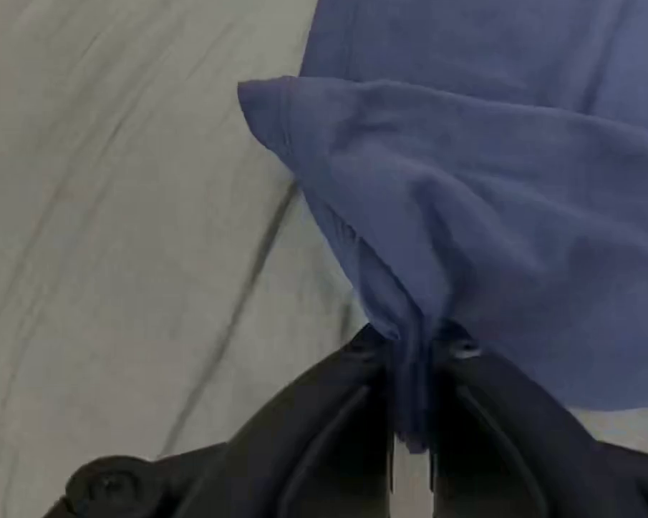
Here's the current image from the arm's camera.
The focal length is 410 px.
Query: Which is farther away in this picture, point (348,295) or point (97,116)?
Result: point (97,116)
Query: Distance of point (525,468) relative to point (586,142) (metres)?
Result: about 0.127 m
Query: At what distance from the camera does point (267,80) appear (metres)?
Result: about 0.149 m
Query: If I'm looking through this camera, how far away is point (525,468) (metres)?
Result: about 0.057 m
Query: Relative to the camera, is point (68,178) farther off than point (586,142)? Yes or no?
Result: yes
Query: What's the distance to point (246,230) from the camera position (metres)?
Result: about 0.140 m
